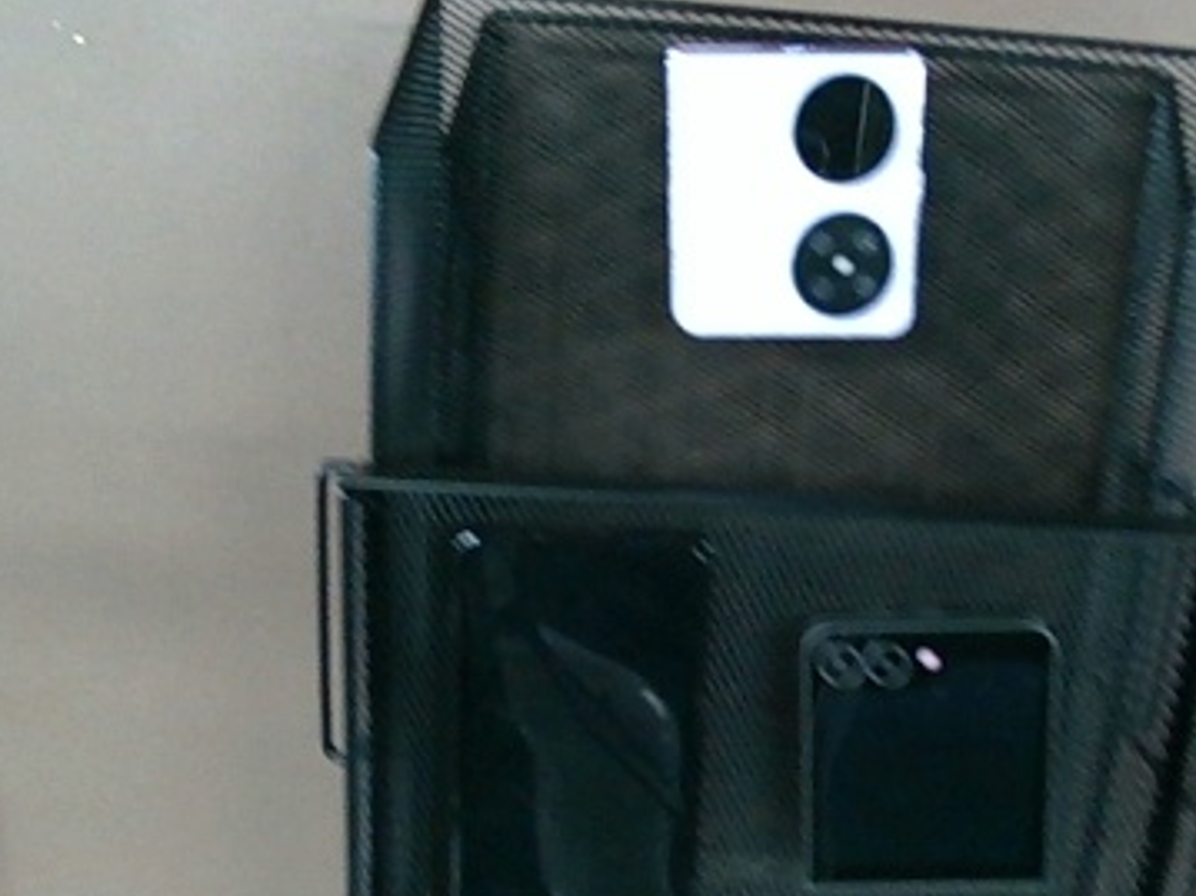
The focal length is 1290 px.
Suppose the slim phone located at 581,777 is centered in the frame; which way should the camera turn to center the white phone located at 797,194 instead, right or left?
right
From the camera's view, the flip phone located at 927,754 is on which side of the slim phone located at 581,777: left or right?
right
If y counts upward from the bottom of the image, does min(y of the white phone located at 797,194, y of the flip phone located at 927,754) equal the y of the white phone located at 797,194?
no
